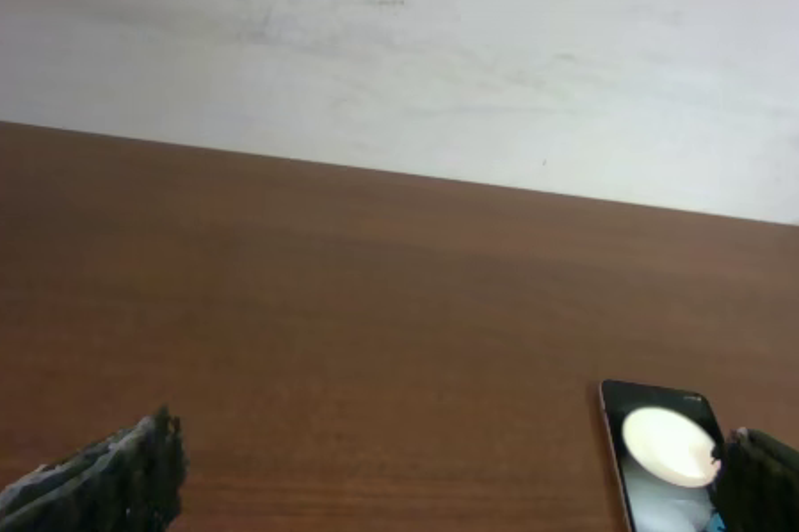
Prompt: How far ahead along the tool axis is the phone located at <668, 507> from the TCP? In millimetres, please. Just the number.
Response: 137

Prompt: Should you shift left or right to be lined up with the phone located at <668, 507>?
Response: right

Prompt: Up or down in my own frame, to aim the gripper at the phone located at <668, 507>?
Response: down

